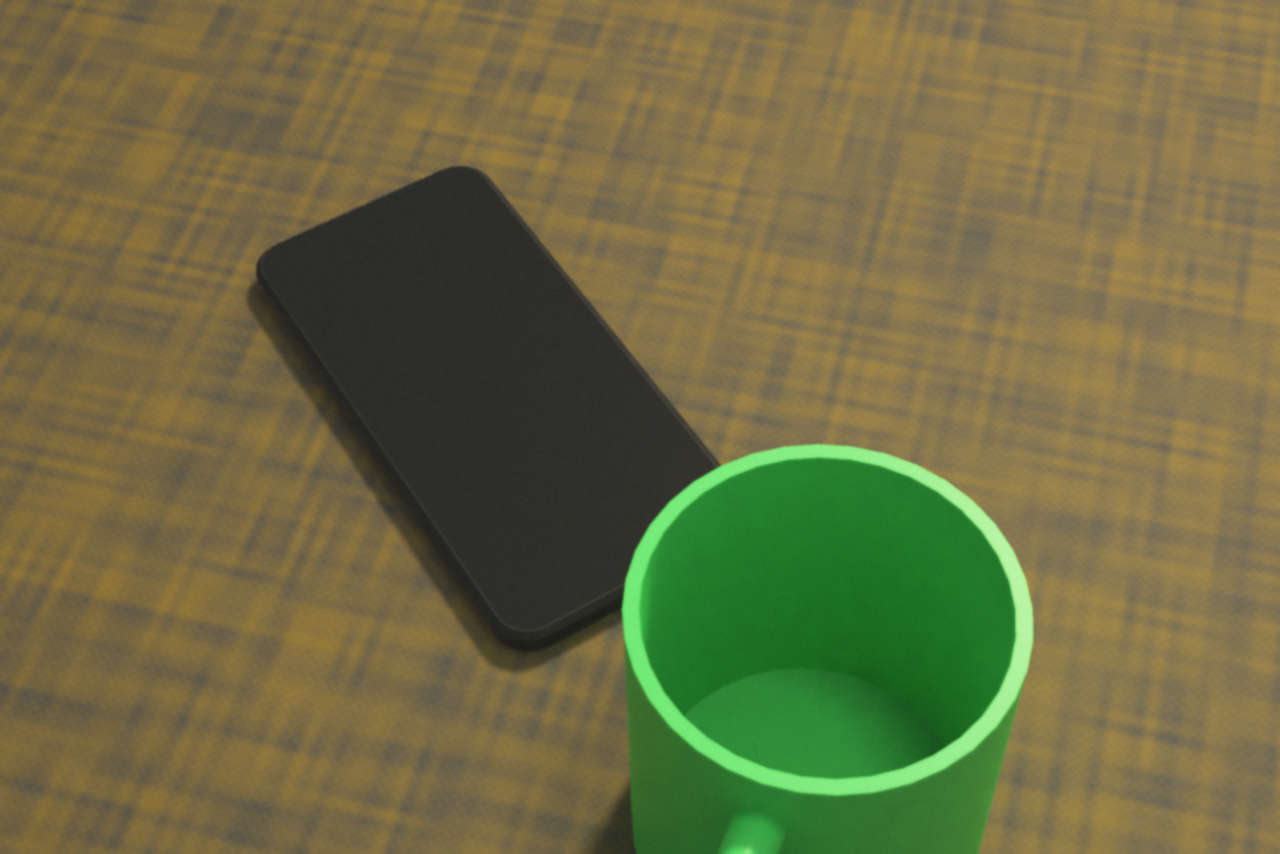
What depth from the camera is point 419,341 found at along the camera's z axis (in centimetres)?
52.5

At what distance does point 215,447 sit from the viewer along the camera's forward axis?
516 millimetres

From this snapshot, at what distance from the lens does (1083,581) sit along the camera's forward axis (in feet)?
1.601

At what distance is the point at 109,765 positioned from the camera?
1.520 feet

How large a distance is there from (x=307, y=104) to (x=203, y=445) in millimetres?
122

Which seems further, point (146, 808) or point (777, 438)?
point (777, 438)

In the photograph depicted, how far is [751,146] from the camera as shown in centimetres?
57.6

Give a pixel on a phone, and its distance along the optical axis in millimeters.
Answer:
[487,397], 514 millimeters

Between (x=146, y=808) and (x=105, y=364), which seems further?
(x=105, y=364)

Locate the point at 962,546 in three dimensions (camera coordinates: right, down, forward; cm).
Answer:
(6.3, 2.3, 40.4)

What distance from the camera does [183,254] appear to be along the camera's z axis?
555mm

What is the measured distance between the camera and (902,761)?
456mm

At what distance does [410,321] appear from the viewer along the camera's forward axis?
529 millimetres

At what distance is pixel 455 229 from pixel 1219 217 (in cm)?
20.6

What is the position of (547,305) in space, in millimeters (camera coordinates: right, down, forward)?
(-24, -31, 531)

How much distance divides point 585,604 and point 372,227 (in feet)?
0.434

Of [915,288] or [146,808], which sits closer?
[146,808]

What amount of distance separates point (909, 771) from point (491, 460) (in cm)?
17.0
